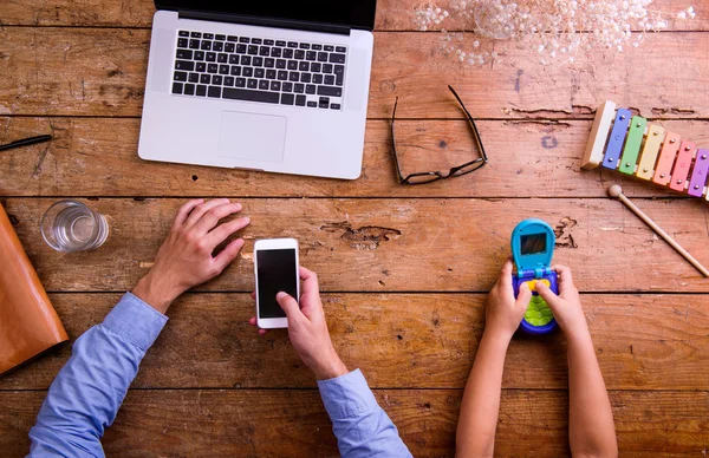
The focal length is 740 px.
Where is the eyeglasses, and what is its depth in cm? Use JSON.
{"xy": [437, 174], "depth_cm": 113.7}
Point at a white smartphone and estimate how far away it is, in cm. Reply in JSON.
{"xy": [275, 279], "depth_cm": 108.4}
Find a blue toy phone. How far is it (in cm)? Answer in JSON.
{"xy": [534, 272], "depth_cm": 112.0}
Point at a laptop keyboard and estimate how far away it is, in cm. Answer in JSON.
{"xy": [259, 70], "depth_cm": 112.9}
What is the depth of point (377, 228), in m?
1.146
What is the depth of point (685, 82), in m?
1.161
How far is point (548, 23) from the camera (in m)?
1.113
